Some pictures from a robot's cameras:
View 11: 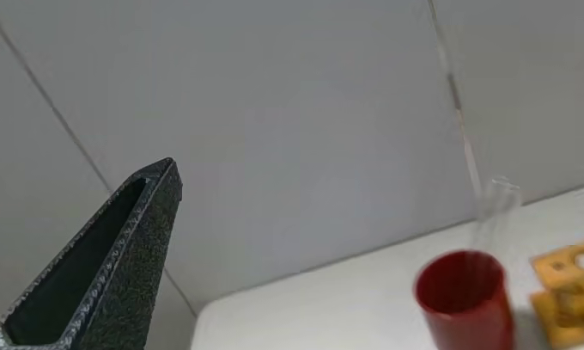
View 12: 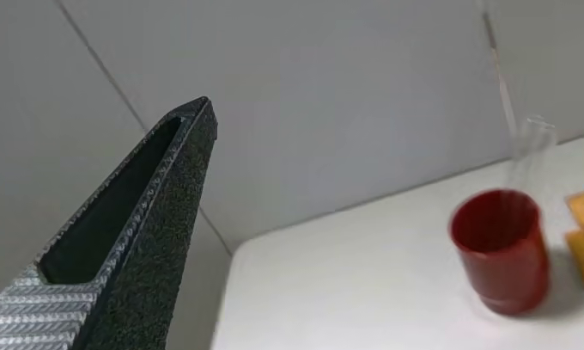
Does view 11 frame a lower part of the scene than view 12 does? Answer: no
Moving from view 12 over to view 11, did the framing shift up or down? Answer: up
